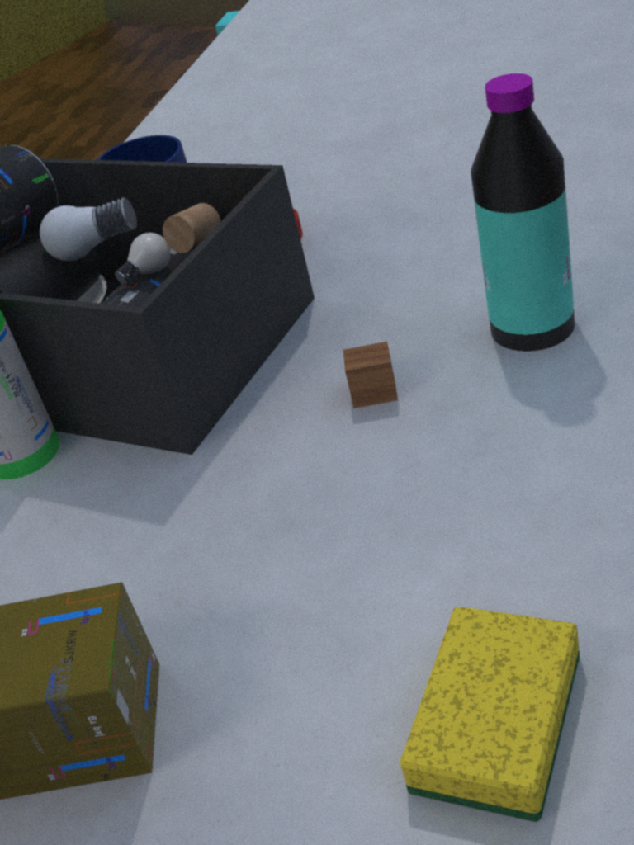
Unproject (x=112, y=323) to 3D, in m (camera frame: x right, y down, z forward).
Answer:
(-0.134, -0.065, 0.712)

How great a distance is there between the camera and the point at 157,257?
830 mm

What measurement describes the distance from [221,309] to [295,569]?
0.700 ft

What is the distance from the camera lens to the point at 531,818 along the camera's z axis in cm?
49.9

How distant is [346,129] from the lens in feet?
3.76

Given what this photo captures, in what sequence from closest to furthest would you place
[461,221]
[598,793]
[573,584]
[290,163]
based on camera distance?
1. [598,793]
2. [573,584]
3. [461,221]
4. [290,163]

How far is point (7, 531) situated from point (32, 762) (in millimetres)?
224

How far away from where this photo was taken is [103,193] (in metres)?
0.92

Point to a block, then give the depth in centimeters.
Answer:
[370, 375], 75.3 centimeters

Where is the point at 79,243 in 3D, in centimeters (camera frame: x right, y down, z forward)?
(-18.3, -13.8, 84.0)

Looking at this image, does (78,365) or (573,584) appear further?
(78,365)

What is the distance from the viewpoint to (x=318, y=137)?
114.5 centimetres

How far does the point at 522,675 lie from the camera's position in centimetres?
53.4

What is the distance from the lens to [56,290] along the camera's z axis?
2.798 feet

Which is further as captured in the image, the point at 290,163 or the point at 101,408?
the point at 290,163

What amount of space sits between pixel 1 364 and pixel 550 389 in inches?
14.70

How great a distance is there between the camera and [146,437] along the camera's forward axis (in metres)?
0.78

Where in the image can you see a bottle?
(522, 222)

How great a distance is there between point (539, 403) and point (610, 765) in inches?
10.99
